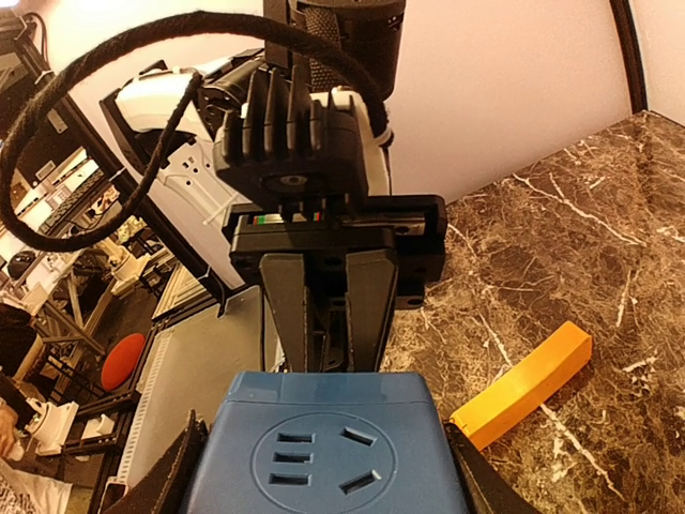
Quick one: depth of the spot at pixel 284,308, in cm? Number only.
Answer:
14.2
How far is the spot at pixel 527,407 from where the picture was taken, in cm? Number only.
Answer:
30.0
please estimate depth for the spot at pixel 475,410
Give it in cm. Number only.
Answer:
30.0
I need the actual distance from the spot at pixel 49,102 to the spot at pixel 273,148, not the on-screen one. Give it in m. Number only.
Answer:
0.063
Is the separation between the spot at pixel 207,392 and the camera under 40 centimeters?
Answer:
No.
